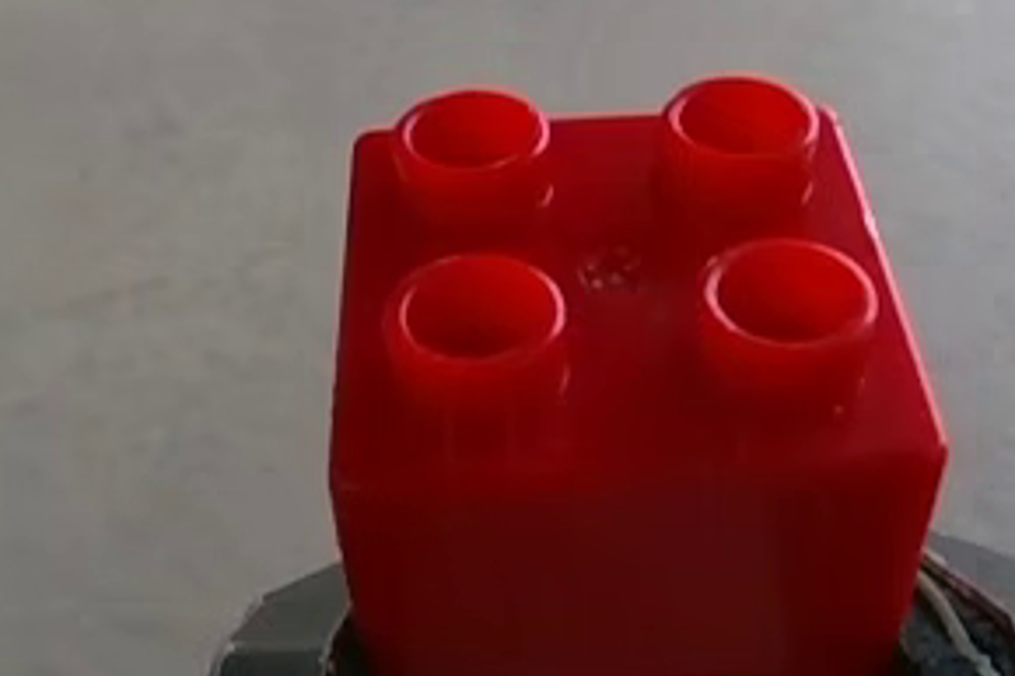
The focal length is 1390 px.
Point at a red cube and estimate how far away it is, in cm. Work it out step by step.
Pixel: (642, 450)
Endpoints: (330, 477), (941, 444)
Size in the image = √((941 − 330)² + (477 − 444)²) = 612 px
Physical size ≈ 3.2 cm
Distance from the camera = focal length × physical size / size in the image = 1390 × 3.2 / 612 = 7.3 cm
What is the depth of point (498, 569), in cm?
7.6
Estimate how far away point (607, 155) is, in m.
0.091
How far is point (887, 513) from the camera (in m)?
0.072
